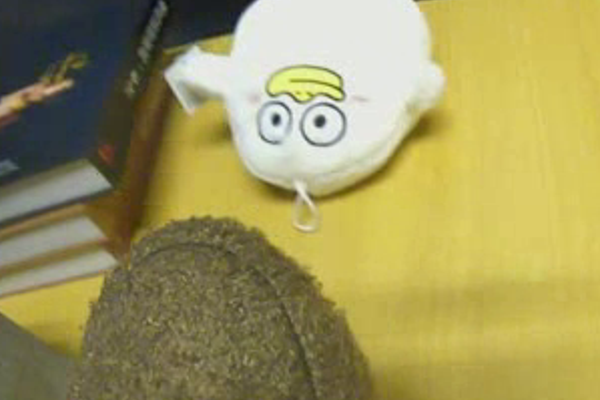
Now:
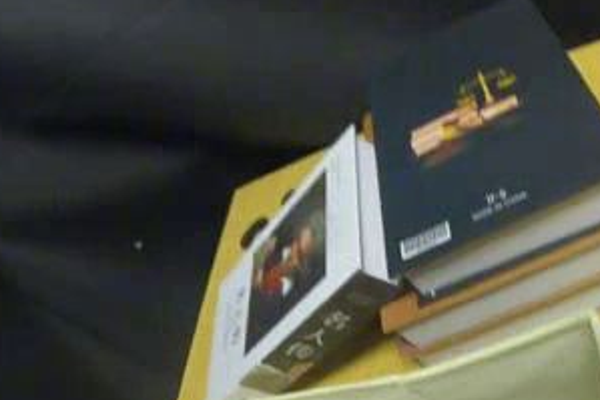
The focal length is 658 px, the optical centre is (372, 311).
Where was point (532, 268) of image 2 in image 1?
[21, 228]
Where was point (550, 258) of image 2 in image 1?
[33, 222]
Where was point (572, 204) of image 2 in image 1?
[46, 179]
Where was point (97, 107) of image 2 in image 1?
out of view
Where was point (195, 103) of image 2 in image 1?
out of view
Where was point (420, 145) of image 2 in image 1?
out of view
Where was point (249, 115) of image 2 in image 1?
out of view
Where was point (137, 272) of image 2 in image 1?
out of view
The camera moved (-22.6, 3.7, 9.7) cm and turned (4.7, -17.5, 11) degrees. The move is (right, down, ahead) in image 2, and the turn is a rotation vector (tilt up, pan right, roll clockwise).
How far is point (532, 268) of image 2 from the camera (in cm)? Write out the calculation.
Same point in image 1: (21, 228)
Lens distortion: too large to triangulate
Estimated depth ≈ 40.1 cm
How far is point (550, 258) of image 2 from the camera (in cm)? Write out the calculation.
Same point in image 1: (33, 222)
Lens distortion: too large to triangulate
Estimated depth ≈ 39.7 cm
